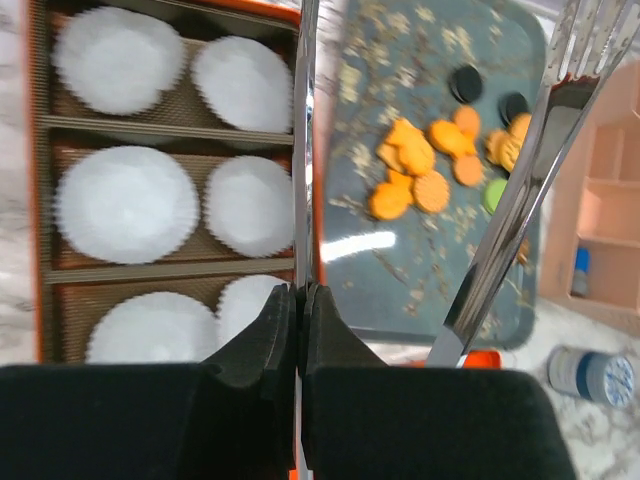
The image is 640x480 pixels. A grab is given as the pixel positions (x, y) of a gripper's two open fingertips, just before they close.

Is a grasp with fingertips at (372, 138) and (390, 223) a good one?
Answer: Yes

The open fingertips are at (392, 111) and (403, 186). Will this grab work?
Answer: No

